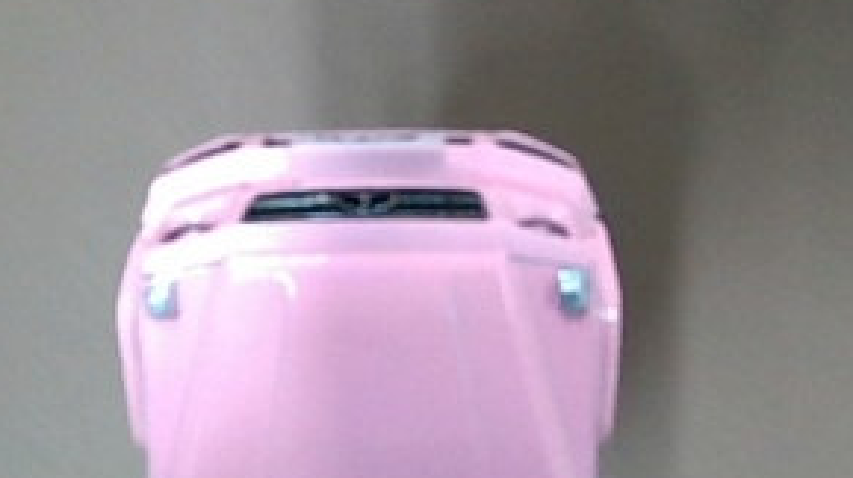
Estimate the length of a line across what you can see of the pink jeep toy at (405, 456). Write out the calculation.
Real size ≈ 4.7 cm
Endpoints: (150, 466), (598, 449)
Apparent size = √((598 − 150)² + (466 − 449)²) = 448 px
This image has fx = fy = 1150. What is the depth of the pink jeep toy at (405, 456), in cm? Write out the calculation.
Distance = focal length × real size / apparent size = 1150 × 4.7 / 448 = 12.1 cm
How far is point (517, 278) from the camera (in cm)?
11.6
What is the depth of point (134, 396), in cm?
12.0
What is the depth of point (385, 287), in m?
0.115
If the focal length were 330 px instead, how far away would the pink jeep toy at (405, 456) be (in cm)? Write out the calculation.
Distance = focal length × real size / apparent size = 330 × 4.7 / 448 = 3.5 cm
